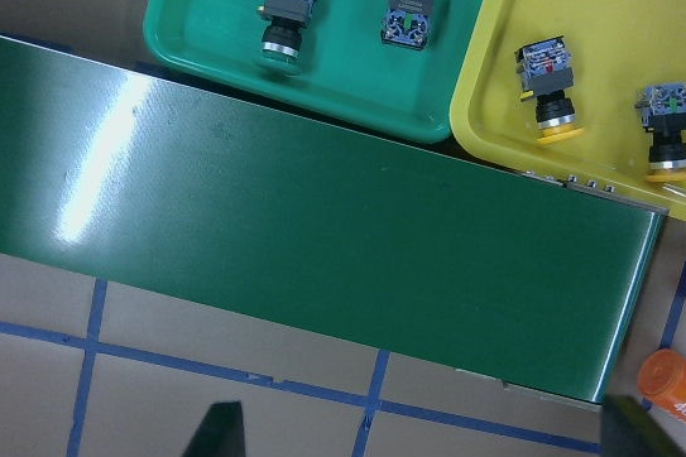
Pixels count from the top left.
To be in line with the orange cylinder seen at [671, 383], the fingertips should slide 23 centimeters to the right.
